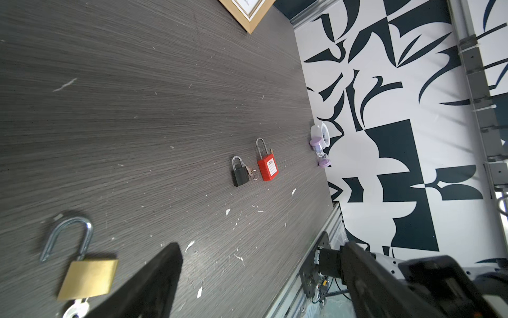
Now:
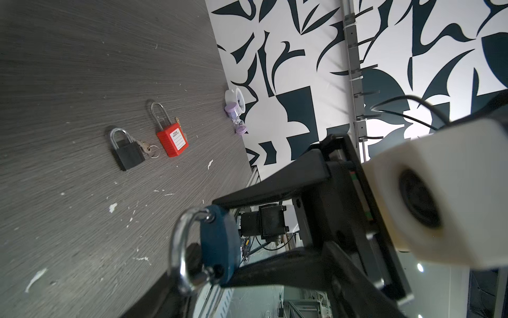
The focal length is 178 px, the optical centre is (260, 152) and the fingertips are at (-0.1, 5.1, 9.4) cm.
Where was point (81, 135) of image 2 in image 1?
[218, 159]
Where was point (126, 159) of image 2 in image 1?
[239, 178]
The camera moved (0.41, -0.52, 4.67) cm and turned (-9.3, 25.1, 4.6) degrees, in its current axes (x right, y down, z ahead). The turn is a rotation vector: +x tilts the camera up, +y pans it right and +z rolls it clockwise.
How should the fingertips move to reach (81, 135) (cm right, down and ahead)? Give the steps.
Same point in image 1: (218, 159)
Lens distortion: small
Without the rotation = (218, 159) rotated by (9.3, -25.1, -4.6) degrees = (118, 136)
Parallax in x = 118 − 81 = 37 px
Pixels from centre = 118 − 260 = -142 px
Depth = (focal length × move right − pixels from centre × move ahead) / parallax = (178 × 0.41 − (-142) × 4.67) / 37 = (72.98 − (-663.14)) / 37 = 736.12 / 37 = 19.9 cm
Right of the camera = (x − centre x) × depth / focal length = (81 − 260) × 19.9 / 178 = -20.0 cm
Down from the camera = (y − centre y) × depth / focal length = (135 − 152) × 19.9 / 178 = -1.9 cm
From the fingertips = (right, down, depth) − fingertips = (-20.0, -1.9, 19.9) − (-0.1, 5.1, 9.4) = (-19.9, -7.0, 10.5) cm
Between the fingers? no
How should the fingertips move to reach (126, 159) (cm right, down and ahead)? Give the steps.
Same point in image 1: (239, 178)
Lens distortion: small
Without the rotation = (239, 178) rotated by (9.3, -25.1, -4.6) degrees = (152, 156)
Parallax in x = 152 − 126 = 26 px
Pixels from centre = 152 − 260 = -108 px
Depth = (focal length × move right − pixels from centre × move ahead) / parallax = (178 × 0.41 − (-108) × 4.67) / 26 = (72.98 − (-504.36)) / 26 = 577.34 / 26 = 22.2 cm
Right of the camera = (x − centre x) × depth / focal length = (126 − 260) × 22.2 / 178 = -16.7 cm
Down from the camera = (y − centre y) × depth / focal length = (159 − 152) × 22.2 / 178 = 0.9 cm
From the fingertips = (right, down, depth) − fingertips = (-16.7, 0.9, 22.2) − (-0.1, 5.1, 9.4) = (-16.6, -4.2, 12.8) cm
Between the fingers? no
